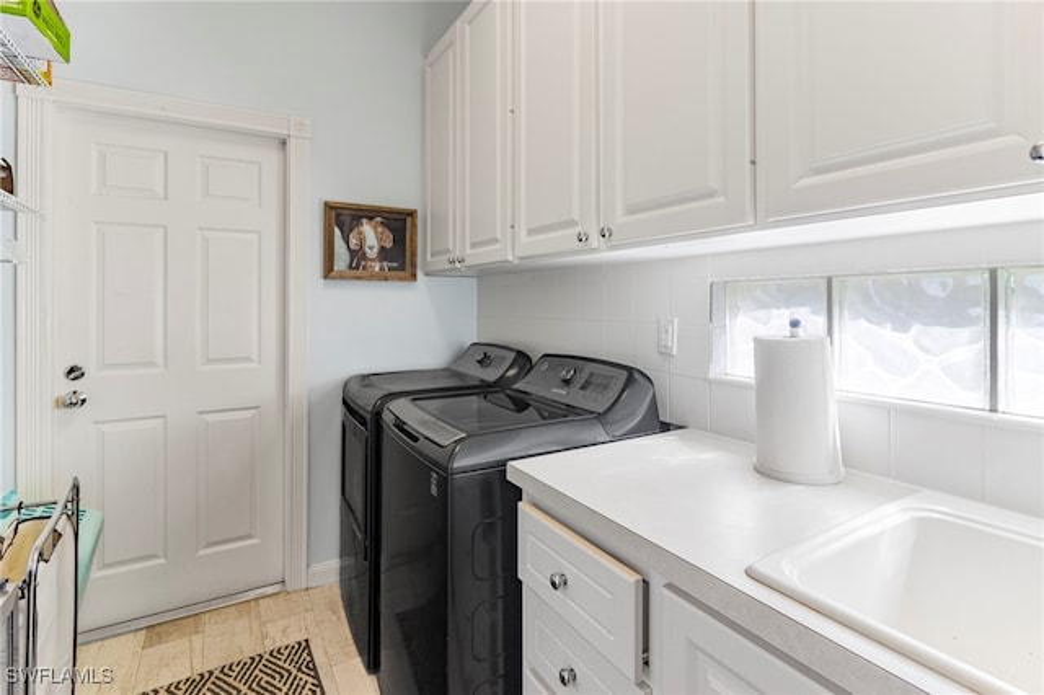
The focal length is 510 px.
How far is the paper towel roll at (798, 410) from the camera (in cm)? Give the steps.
Opposite edges: (800, 335), (801, 484)
Physical span ≈ 30.9 cm
Span in the image = √((801 − 800)² + (484 − 335)²) = 149 px
Depth = focal length × physical span ÷ span in the image = 510 × 30.9 ÷ 149 = 105.8 cm
